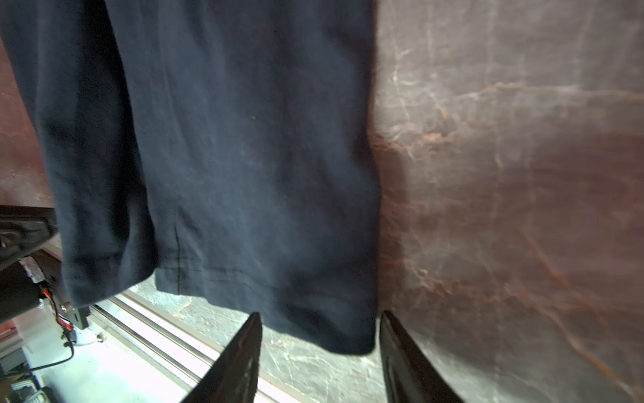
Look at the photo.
In this image, how far are the gripper's fingertips from the dark cloth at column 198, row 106? Round it.
Answer:
About 10 centimeters.
